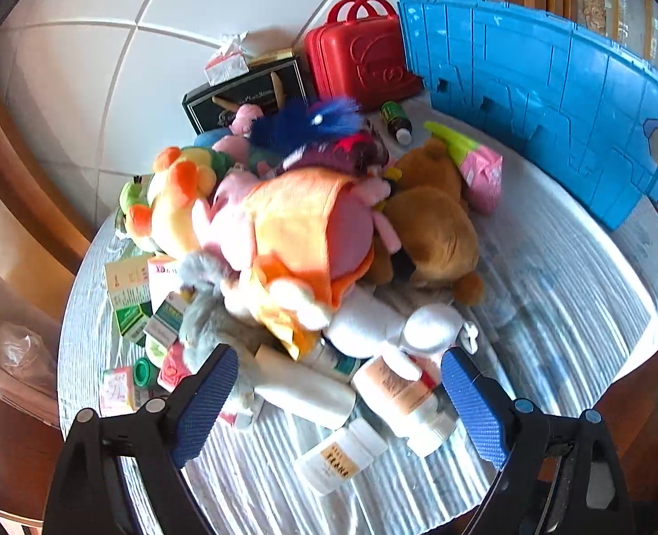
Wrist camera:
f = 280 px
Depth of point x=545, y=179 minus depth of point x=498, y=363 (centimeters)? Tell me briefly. Something like 12.0cm.
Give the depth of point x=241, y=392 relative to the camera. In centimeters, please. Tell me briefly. I'd say 19.0cm.
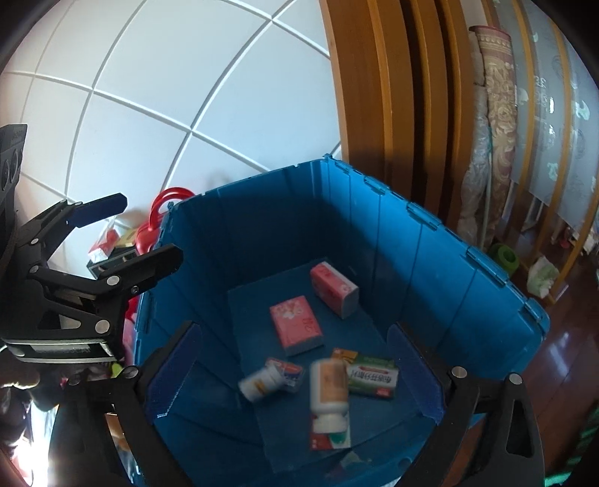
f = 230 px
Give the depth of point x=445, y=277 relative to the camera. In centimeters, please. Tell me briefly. I'd say 25.9cm.
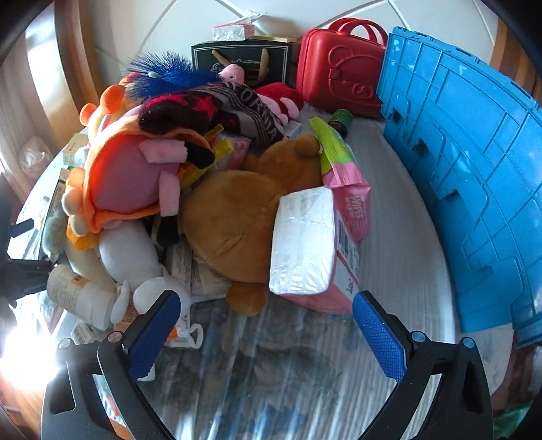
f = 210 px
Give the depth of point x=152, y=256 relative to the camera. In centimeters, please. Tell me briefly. I'd say 18.0cm.
